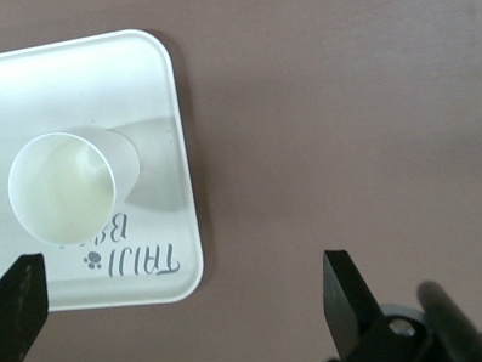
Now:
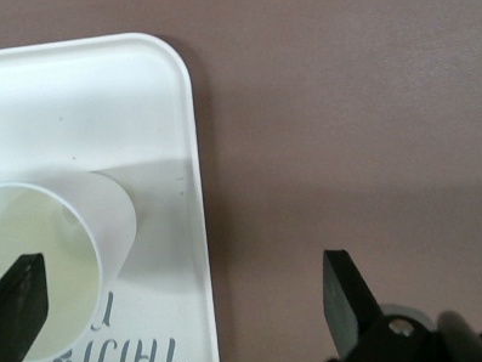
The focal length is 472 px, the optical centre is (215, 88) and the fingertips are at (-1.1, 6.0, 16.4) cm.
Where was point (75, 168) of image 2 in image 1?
[94, 128]
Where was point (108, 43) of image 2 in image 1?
[111, 37]
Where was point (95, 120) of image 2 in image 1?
[106, 93]
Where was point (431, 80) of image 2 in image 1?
[342, 51]
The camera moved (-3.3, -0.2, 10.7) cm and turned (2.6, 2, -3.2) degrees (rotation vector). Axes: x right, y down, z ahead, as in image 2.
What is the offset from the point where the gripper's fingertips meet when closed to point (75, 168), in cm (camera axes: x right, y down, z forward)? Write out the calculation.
Match in image 1: (94, 128)
Lens distortion: small
With the camera's turn undone = (94, 128) rotated by (-2.6, -2, 3.2) degrees = (73, 143)
Parallax in y = 143 - 168 = -25 px
Pixels from centre = 143 - 88 = 55 px
Depth = (focal length * move down - pixels from centre * move ahead) / parallax = (472 * (-0.2) - 55 * 10.7) / (-25) = (-94.4 - 588.5) / (-25) = -682.9 / (-25) = 27.3 cm
Right of the camera = (x - centre x) * depth / focal length = (75 - 215) * 27.3 / 472 = -8.1 cm
Down from the camera = (y - centre y) * depth / focal length = (168 - 88) * 27.3 / 472 = 4.6 cm
Offset = (right, down, depth) - fingertips = (-8.1, 4.6, 27.3) - (-1.1, 6.0, 16.4) = (-7.0, -1.4, 10.9) cm
If I closed now, would that point be between the fingertips? no
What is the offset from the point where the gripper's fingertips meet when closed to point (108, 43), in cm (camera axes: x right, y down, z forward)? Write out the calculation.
Match in image 1: (111, 37)
Lens distortion: small, but the point shifts too little to triangulate reliably
Depth: about 27.2 cm
Right of the camera = (x - centre x) * depth / focal length = (108 - 215) * 27.2 / 472 = -6.2 cm
Down from the camera = (y - centre y) * depth / focal length = (43 - 88) * 27.2 / 472 = -2.6 cm
Offset = (right, down, depth) - fingertips = (-6.2, -2.6, 27.2) - (-1.1, 6.0, 16.4) = (-5.1, -8.6, 10.8) cm
If I closed now, would that point be between the fingertips? no
